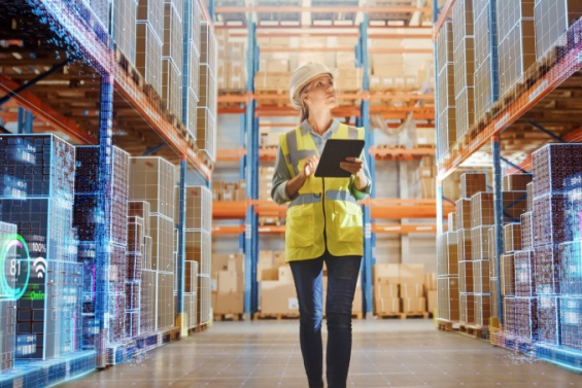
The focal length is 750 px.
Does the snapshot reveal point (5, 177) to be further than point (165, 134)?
No

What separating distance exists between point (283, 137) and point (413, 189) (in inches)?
683

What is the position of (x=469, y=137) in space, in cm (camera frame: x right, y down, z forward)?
(277, -88, 1162)

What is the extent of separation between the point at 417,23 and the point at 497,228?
12.8m

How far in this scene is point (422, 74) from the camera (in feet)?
63.0

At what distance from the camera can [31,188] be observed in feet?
19.5

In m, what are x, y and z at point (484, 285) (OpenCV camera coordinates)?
(2.70, 1.28, 10.42)

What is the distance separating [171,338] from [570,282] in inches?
230

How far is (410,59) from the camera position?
2325 centimetres

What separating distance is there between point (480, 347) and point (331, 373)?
5.89 metres

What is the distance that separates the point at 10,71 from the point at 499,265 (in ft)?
20.6

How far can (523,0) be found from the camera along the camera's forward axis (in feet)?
28.2

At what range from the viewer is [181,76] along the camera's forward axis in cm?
1199

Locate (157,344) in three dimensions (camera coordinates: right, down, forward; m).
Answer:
(-1.69, 1.90, 9.50)

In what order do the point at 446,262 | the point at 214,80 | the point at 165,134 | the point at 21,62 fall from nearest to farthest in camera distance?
the point at 21,62 < the point at 165,134 < the point at 446,262 < the point at 214,80

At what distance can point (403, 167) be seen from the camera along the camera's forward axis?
73.1 ft

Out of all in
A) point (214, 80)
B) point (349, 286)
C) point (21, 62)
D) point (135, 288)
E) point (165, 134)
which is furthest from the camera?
point (214, 80)

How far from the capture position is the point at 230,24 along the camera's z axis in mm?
21817

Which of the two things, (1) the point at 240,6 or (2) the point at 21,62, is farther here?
(1) the point at 240,6

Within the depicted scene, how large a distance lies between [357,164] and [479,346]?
6.38 meters

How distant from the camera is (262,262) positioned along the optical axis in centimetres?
1855

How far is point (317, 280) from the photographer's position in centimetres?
388

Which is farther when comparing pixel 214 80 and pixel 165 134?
pixel 214 80
